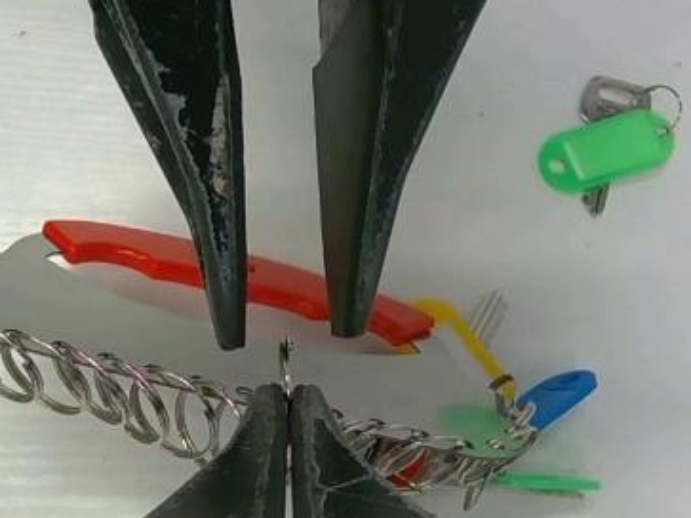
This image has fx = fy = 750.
Input: To keep a napkin apart from the green tag seen at (625, 145), which side of the photo, left or right, should it be placed on?
Output: left
Input: Suppose the blue tag seen at (560, 393) moved straight down the image without any sideways drift. Would it end up in the right half of the frame?
Output: yes
Input: Scanning the photo from top to bottom, which of the green tag seen at (625, 145) or the blue tag seen at (560, 393) would you reach last?
Output: the blue tag
